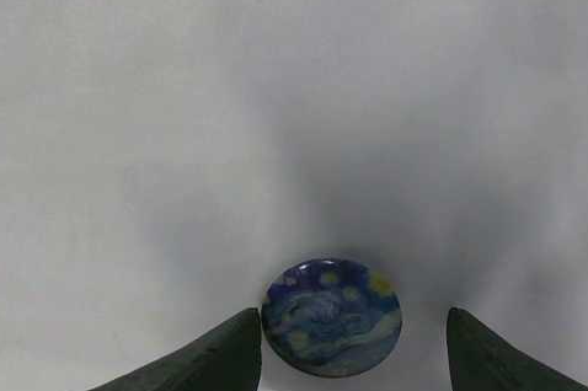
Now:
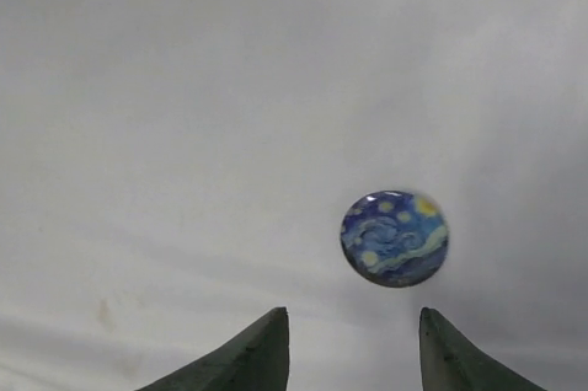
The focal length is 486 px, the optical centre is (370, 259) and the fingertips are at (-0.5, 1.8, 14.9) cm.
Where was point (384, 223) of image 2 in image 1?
[324, 299]
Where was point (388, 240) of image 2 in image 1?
[326, 320]
